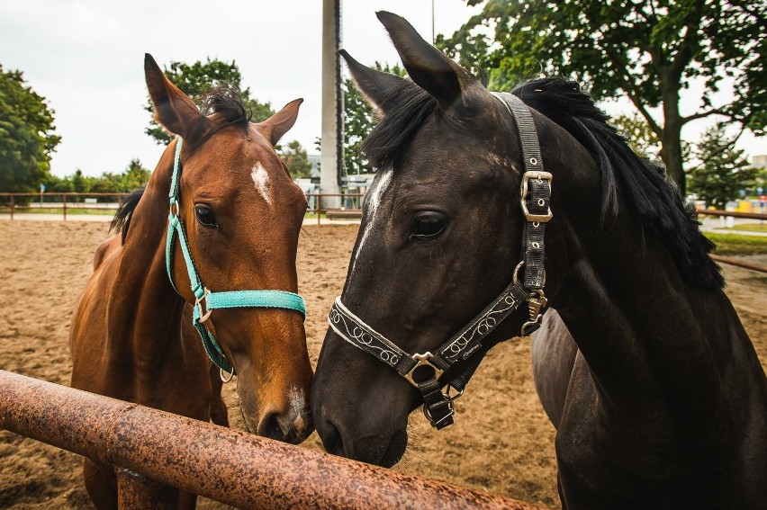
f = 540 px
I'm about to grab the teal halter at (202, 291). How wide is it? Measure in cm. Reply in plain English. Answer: To fit around the teal halter at (202, 291), the fingers should spread 21 centimeters.
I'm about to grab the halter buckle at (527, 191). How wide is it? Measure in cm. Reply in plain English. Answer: A gripper closing on the halter buckle at (527, 191) needs an opening of about 4 centimeters.
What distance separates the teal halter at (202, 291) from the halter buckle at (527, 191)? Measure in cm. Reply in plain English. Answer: The distance separating the teal halter at (202, 291) and the halter buckle at (527, 191) is roughly 64 centimeters.
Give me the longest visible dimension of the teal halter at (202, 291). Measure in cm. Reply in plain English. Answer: Based on the photo, the length of the teal halter at (202, 291) is estimated at 46 centimeters.
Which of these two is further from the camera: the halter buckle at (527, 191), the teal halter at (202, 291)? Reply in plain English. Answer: Between the teal halter at (202, 291) and the halter buckle at (527, 191), the one that lies farther from the camera is the teal halter.
